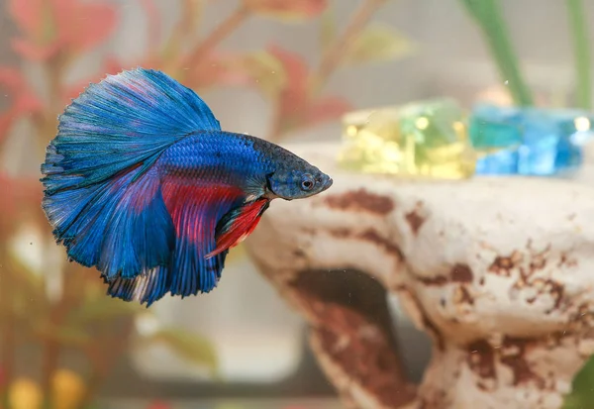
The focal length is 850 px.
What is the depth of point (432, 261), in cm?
22.6
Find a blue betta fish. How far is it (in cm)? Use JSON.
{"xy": [159, 185], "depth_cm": 17.0}
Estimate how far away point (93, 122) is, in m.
0.167
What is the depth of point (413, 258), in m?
0.231
